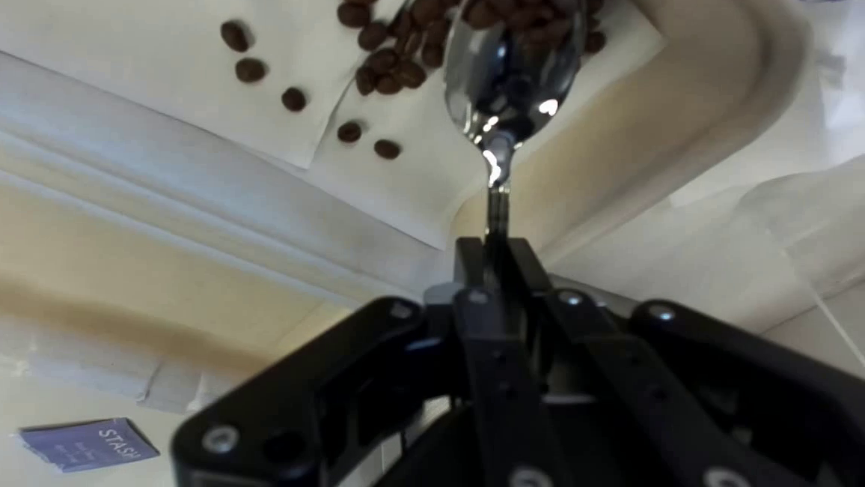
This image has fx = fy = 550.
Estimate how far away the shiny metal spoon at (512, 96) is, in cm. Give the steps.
Real size ≈ 3.3 cm
Endpoints: (445, 68), (554, 114)
Size in pixels = √((554 − 445)² + (114 − 68)²) = 118 px
Distance = focal length × real size ÷ size in pixels = 550 × 3.3 ÷ 118 = 15.4 cm
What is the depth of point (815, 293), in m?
0.317
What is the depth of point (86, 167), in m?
0.177
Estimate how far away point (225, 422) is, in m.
0.087
